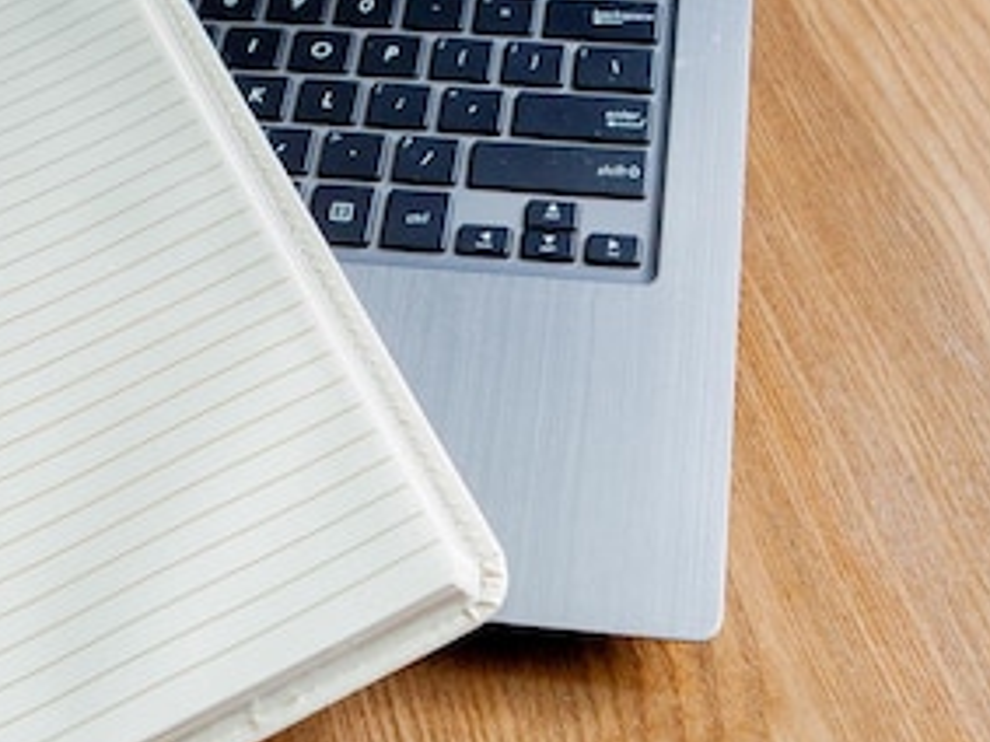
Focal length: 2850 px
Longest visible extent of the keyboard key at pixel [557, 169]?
I make the keyboard key at pixel [557, 169] about 46mm.
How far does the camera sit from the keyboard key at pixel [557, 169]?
Roughly 734mm.
